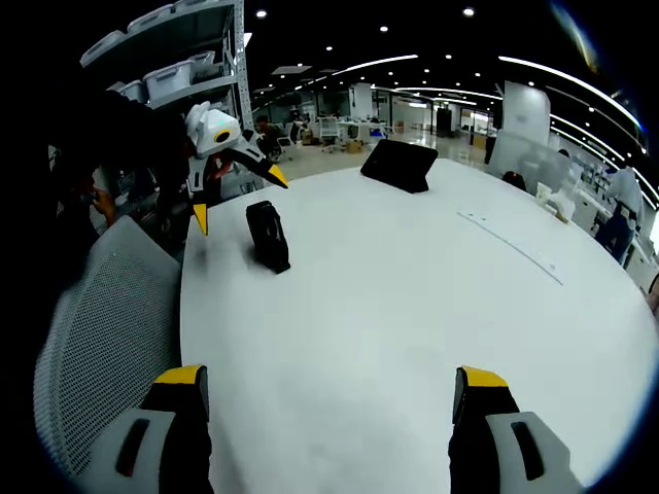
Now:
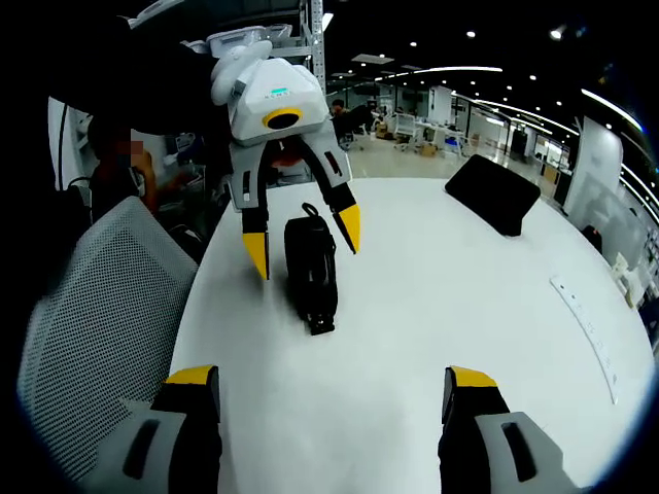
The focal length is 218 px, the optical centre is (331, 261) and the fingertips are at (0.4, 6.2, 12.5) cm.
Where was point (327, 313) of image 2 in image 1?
[283, 259]
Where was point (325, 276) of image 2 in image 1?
[277, 232]
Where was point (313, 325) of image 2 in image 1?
[276, 267]
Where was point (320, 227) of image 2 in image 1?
[268, 204]
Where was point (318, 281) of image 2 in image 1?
[273, 235]
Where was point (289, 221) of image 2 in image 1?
[248, 207]
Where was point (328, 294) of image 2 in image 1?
[281, 243]
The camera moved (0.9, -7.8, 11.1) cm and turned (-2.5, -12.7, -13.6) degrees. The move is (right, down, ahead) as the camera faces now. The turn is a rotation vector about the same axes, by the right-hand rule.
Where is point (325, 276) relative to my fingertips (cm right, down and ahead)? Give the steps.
Match in image 1: (277, 232)
Lens distortion: small
Corrected for the turn = (277, 232) rotated by (2.5, 12.7, 13.6) degrees = (335, 217)
Disparity in y = 217 - 276 = -59 px
Pixels from centre = 217 - 261 = -44 px
Depth = (focal length * move down - pixels from centre * move ahead) / disparity = (218 * (-7.8) - (-44) * 11.1) / (-59) = (-1700.4 - (-488.4)) / (-59) = -1212 / (-59) = 20.5 cm
Right of the camera = (x - centre x) * depth / focal length = (325 - 331) * 20.5 / 218 = -0.6 cm
Down from the camera = (y - centre y) * depth / focal length = (276 - 261) * 20.5 / 218 = 1.4 cm
Offset = (right, down, depth) - fingertips = (-0.6, 1.4, 20.5) - (0.4, 6.2, 12.5) = (-1.0, -4.8, 8.0) cm
Between the fingers? no
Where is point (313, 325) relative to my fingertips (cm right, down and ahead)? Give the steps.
Match in image 1: (276, 267)
Lens distortion: small
Corrected for the turn = (276, 267) rotated by (2.5, 12.7, 13.6) degrees = (326, 250)
Disparity in y = 250 - 325 = -75 px
Pixels from centre = 250 - 261 = -11 px
Depth = (focal length * move down - pixels from centre * move ahead) / disparity = (218 * (-7.8) - (-11) * 11.1) / (-75) = (-1700.4 - (-122.1)) / (-75) = -1578.3 / (-75) = 21.0 cm
Right of the camera ~ -1.7 cm
Down from the camera ~ 6.4 cm
Offset = (right, down, depth) - fingertips = (-1.7, 6.4, 21.0) - (0.4, 6.2, 12.5) = (-2.1, 0.2, 8.5) cm
Between the fingers? no
